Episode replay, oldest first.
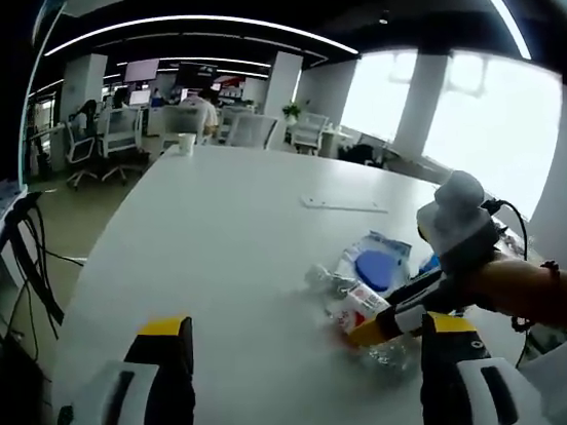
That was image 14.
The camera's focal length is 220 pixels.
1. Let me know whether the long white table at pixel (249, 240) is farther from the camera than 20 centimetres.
yep
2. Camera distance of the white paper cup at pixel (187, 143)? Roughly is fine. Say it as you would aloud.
seventy-three centimetres
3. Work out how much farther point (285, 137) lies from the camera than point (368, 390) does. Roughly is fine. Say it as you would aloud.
three hundred five centimetres
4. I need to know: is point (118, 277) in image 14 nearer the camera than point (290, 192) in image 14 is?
yep
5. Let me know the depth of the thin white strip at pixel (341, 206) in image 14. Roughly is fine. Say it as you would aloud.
fifty-eight centimetres
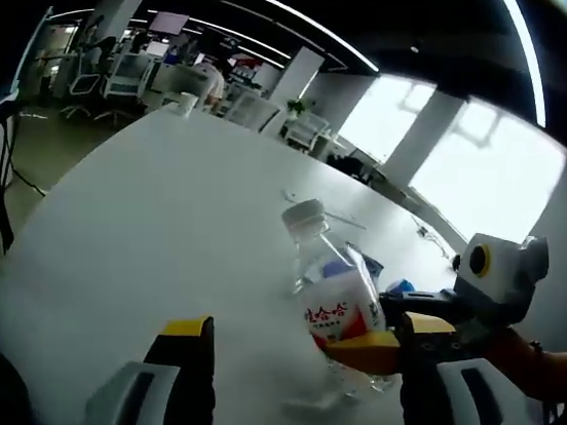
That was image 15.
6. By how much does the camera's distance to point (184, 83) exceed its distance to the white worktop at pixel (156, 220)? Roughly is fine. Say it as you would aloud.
one hundred forty-four centimetres
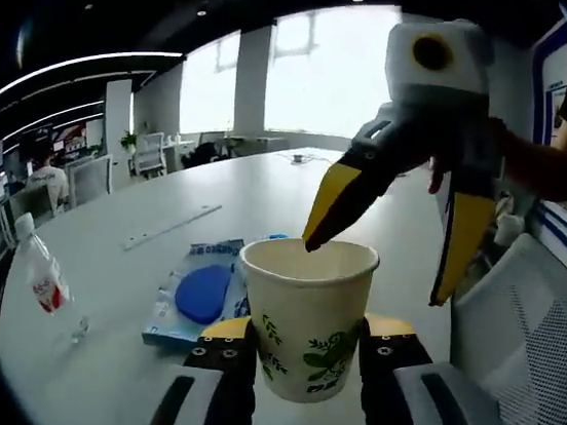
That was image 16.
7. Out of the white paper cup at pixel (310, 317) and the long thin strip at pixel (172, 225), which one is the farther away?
the long thin strip
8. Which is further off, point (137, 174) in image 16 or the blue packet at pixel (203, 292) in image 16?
point (137, 174) in image 16
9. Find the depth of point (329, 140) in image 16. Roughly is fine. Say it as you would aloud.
two hundred forty centimetres
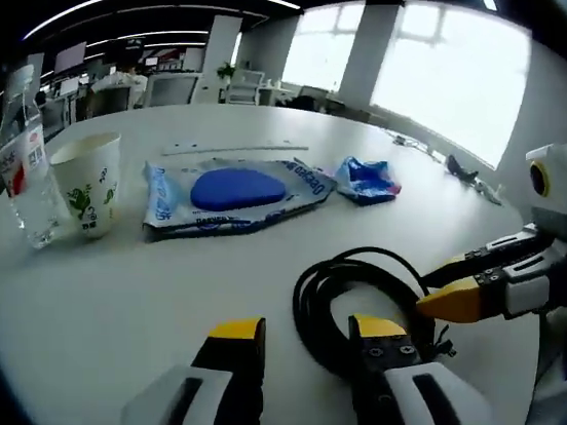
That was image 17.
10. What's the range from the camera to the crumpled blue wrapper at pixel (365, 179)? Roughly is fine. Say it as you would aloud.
thirty-three centimetres
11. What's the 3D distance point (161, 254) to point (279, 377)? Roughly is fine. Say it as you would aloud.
thirteen centimetres
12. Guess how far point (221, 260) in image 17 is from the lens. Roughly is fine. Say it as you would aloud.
sixteen centimetres
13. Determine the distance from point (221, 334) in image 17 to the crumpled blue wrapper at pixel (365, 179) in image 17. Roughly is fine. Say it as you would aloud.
thirty-one centimetres
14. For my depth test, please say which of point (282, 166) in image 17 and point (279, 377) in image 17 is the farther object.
point (282, 166) in image 17
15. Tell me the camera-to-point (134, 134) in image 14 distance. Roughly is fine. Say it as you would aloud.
two hundred five centimetres
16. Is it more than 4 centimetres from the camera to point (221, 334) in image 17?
yep
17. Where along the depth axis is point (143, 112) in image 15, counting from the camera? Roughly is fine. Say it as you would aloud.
two hundred thirteen centimetres
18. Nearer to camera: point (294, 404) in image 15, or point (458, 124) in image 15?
point (294, 404) in image 15
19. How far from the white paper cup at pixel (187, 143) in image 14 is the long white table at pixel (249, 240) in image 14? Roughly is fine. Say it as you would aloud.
fifty-six centimetres
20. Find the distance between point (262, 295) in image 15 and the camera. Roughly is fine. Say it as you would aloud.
twenty-five centimetres
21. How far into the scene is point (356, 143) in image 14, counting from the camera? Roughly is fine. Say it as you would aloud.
two hundred ninety-seven centimetres
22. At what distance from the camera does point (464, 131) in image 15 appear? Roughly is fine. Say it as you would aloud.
two hundred three centimetres
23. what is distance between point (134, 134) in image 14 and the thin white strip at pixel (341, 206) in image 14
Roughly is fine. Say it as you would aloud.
two hundred sixty-three centimetres
